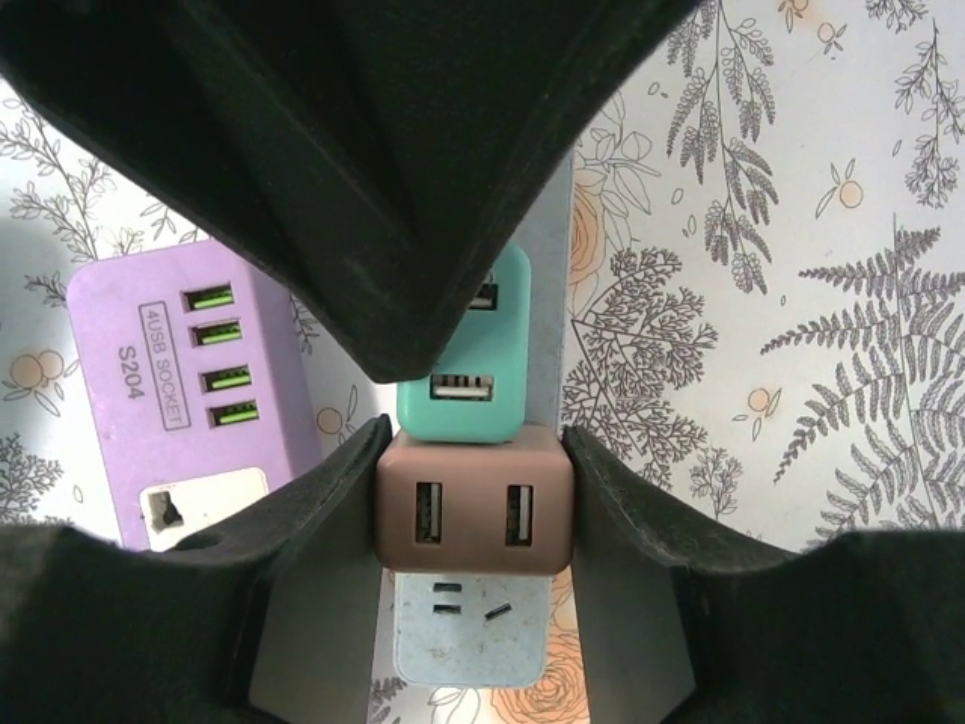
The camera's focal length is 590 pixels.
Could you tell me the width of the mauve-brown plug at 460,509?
~2.5 cm.

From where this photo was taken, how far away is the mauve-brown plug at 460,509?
~11.5 cm.

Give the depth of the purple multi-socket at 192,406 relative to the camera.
~15.6 cm.

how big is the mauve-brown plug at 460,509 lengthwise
~3.8 cm.

